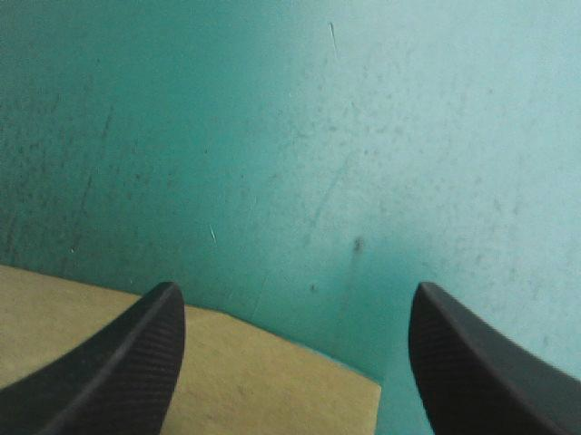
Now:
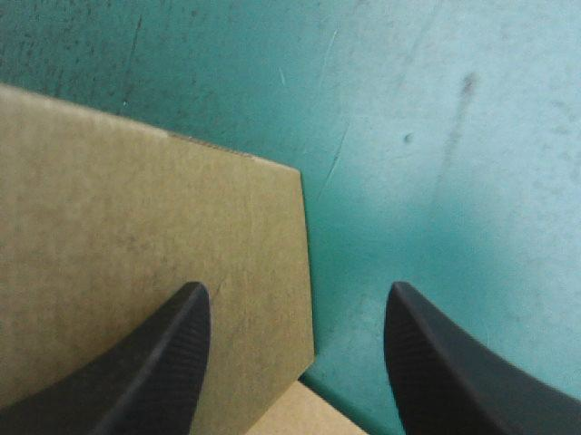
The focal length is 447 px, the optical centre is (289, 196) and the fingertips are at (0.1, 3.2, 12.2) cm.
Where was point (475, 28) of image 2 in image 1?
[361, 202]
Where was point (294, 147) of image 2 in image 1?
[222, 292]
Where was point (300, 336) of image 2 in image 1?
out of view
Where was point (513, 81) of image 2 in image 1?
[390, 244]
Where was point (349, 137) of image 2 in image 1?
[267, 284]
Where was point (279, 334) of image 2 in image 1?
out of view
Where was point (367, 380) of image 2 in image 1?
out of view
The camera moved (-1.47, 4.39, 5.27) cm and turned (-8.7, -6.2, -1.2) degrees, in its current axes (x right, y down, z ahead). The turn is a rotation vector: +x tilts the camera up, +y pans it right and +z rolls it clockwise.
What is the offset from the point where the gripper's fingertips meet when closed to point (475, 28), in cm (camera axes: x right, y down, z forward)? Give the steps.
Same point in image 1: (361, 202)
Lens distortion: small
Without the rotation = (361, 202) rotated by (8.7, 6.2, 1.2) degrees = (413, 135)
Parallax in y = 135 − 28 = 107 px
Pixels from centre = 135 − 196 = -61 px
Depth = (focal length × move down − pixels from centre × move ahead) ÷ parallax = (447 × 4.39 − (-61) × 5.27) ÷ 107 = (1962.33 − (-321.47)) ÷ 107 = 2283.8 ÷ 107 = 21.3 cm
Right of the camera ≈ 8.7 cm
Down from the camera ≈ -7.9 cm
From the fingertips = (right, down, depth) − fingertips = (8.7, -7.9, 21.3) − (0.1, 3.2, 12.2) = (8.6, -11.1, 9.1) cm
Between the fingers? no
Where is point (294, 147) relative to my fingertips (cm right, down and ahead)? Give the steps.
Same point in image 1: (222, 292)
Lens distortion: small
Without the rotation = (222, 292) rotated by (8.7, 6.2, 1.2) degrees = (271, 221)
Parallax in y = 221 − 147 = 74 px
Pixels from centre = 221 − 196 = 25 px
Depth = (focal length × move down − pixels from centre × move ahead) ÷ parallax = (447 × 4.39 − 25 × 5.27) ÷ 74 = (1962.33 − 131.75) ÷ 74 = 1830.58 ÷ 74 = 24.7 cm
Right of the camera = (x − centre x) × depth ÷ focal length = (294 − 289) × 24.7 ÷ 447 = 0.3 cm
Down from the camera = (y − centre y) × depth ÷ focal length = (147 − 196) × 24.7 ÷ 447 = -2.7 cm
From the fingertips = (right, down, depth) − fingertips = (0.3, -2.7, 24.7) − (0.1, 3.2, 12.2) = (0.2, -5.9, 12.5) cm
Between the fingers? no
